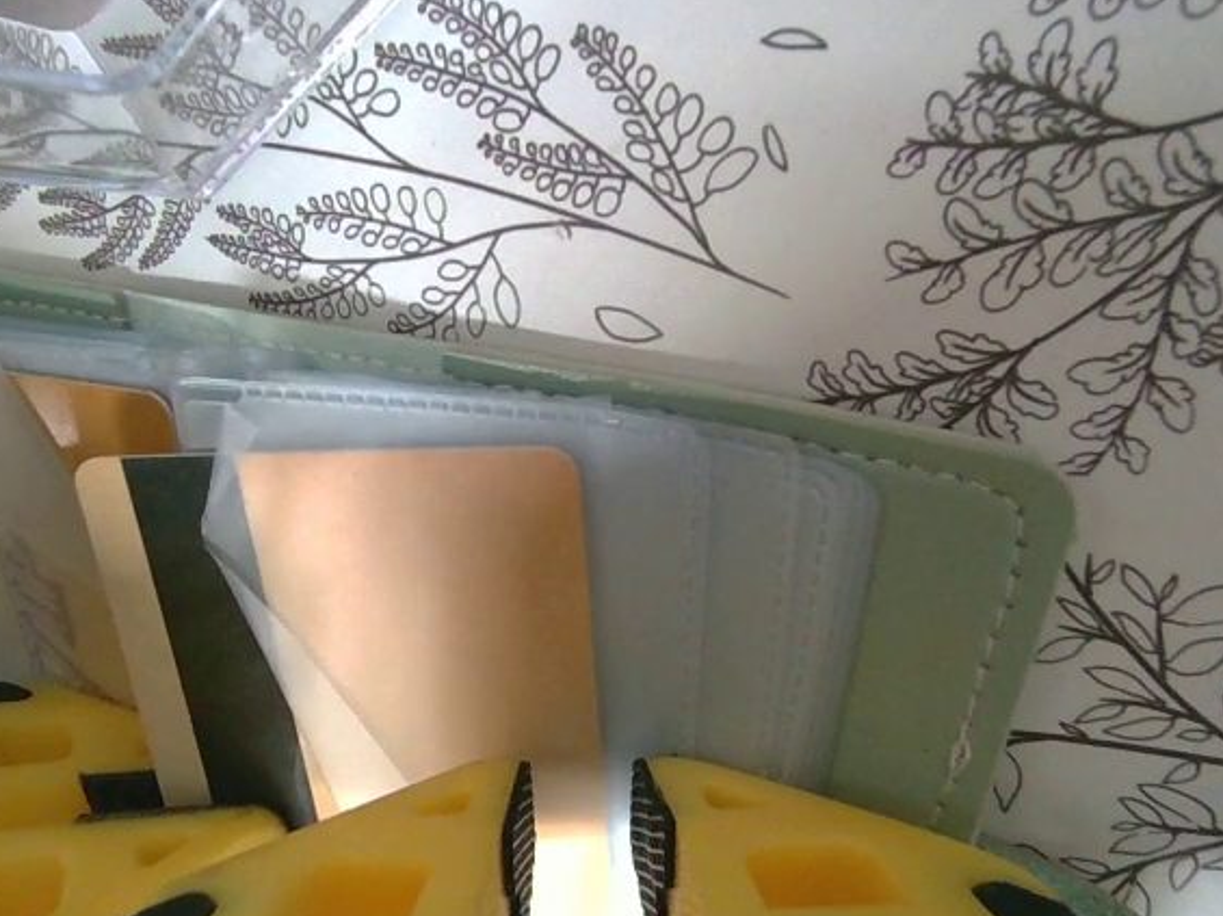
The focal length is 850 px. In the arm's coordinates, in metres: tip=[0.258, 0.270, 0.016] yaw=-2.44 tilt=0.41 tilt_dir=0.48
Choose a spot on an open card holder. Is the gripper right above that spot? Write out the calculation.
Open card holder: at (942, 605)
Going straight down, the gripper lands at: (590, 793)
Error right in the picture ≈ 0.032 m
Error up in the picture ≈ 0.029 m
Picture right, in the arm's axes = (cos(yaw), sin(yaw)) = (cos(-2.44), sin(-2.44)) = (-0.764, -0.645)
Picture up, in the arm's axes = (-sin(yaw), cos(yaw)) = (0.645, -0.764)
Move = error right × picture right + error up × picture up = 0.032 × (-0.764, -0.645) + 0.029 × (0.645, -0.764) = (-0.006, -0.043) m
New position = tip + move = (0.258, 0.270) + (-0.006, -0.043) = (0.252, 0.227) m
Distance to move = √((-0.006)² + (-0.043)²) = 0.043 m
Lined up (within 0.02 m)? 0.043 ≥ 0.02, so no
